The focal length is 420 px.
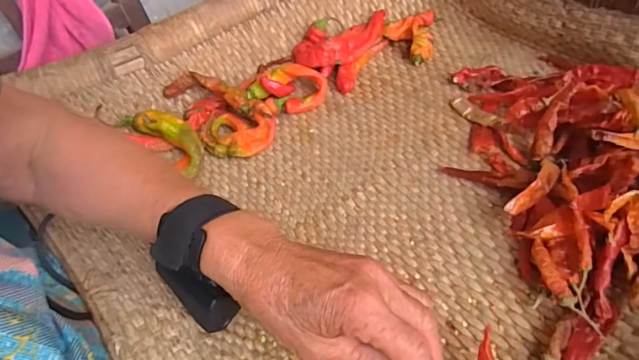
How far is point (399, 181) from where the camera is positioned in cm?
39.8

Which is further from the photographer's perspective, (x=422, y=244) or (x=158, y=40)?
(x=158, y=40)

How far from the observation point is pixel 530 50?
51.8 cm

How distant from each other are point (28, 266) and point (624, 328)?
375 mm

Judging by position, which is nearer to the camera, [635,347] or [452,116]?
[635,347]

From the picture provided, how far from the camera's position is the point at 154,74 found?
0.482 m

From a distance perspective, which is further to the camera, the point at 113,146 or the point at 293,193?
the point at 293,193

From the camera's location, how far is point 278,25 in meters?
0.533

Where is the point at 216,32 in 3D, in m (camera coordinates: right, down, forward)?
(-0.124, -0.177, 0.501)

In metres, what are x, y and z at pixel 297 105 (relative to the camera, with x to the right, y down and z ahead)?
(-0.025, -0.085, 0.478)

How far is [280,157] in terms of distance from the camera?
0.447 m

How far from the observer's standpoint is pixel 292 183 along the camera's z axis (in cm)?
41.9

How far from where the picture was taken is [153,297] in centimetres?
32.7

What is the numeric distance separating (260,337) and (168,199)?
128 mm

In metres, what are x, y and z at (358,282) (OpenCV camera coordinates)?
(0.022, 0.057, 0.231)

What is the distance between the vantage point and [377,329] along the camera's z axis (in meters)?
0.221

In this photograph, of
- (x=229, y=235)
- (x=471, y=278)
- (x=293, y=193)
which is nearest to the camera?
(x=229, y=235)

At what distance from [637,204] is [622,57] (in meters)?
0.221

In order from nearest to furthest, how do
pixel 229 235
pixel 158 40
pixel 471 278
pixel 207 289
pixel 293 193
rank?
pixel 229 235
pixel 207 289
pixel 471 278
pixel 293 193
pixel 158 40

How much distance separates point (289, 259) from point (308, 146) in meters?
0.221

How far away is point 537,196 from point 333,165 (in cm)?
18.6

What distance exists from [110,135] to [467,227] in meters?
0.290

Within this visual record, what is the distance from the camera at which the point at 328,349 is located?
238 mm
